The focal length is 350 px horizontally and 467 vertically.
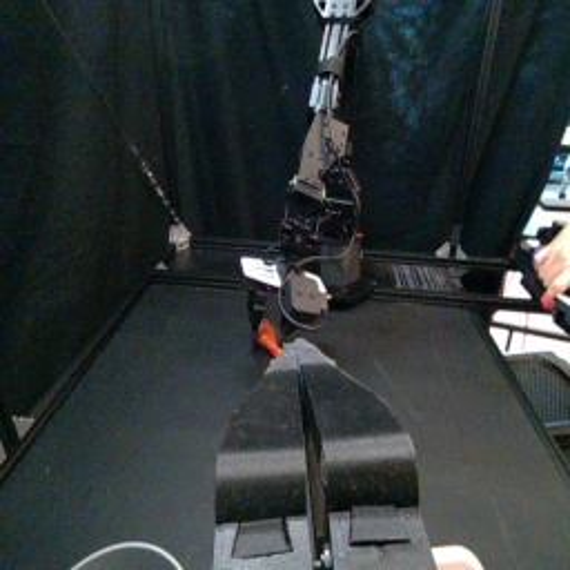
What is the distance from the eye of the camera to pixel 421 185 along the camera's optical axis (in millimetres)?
1039

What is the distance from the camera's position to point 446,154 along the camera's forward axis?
100.3 centimetres

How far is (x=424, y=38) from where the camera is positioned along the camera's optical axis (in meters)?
0.929

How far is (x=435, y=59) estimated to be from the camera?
0.939m

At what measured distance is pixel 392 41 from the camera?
0.941 metres

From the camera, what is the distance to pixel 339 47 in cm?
67.1

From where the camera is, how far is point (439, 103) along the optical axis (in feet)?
3.160

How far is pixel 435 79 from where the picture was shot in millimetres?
951

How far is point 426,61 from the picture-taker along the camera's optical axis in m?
0.943

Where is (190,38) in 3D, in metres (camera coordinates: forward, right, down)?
(1.023, -0.280, -0.545)
